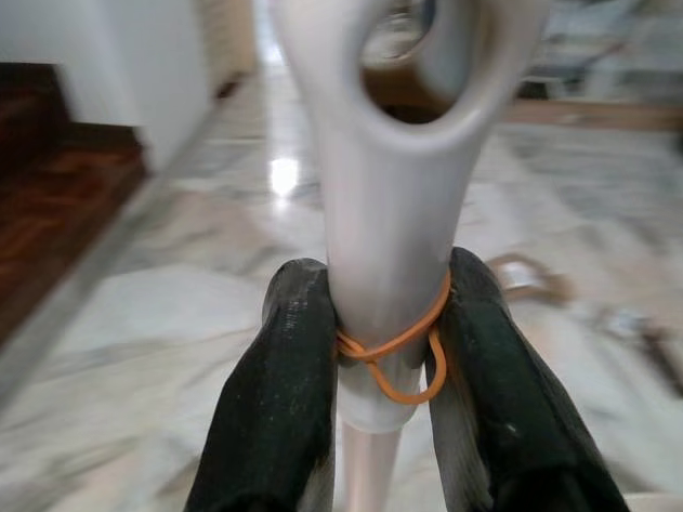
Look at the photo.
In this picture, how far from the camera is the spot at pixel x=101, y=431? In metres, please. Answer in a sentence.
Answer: The camera is separated from the spot at pixel x=101, y=431 by 0.870 metres.
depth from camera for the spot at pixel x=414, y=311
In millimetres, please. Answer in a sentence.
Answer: Looking through the camera, the spot at pixel x=414, y=311 is about 74 millimetres away.
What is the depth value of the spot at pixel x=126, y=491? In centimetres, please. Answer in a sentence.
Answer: The spot at pixel x=126, y=491 sits 80.8 centimetres from the camera.
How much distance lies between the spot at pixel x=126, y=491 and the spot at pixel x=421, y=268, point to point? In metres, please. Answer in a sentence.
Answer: The real-world distance between the spot at pixel x=126, y=491 and the spot at pixel x=421, y=268 is approximately 0.945 metres.
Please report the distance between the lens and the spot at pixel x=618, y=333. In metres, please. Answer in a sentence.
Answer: The camera is separated from the spot at pixel x=618, y=333 by 1.013 metres.
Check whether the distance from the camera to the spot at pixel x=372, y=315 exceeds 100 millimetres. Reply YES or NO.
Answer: NO
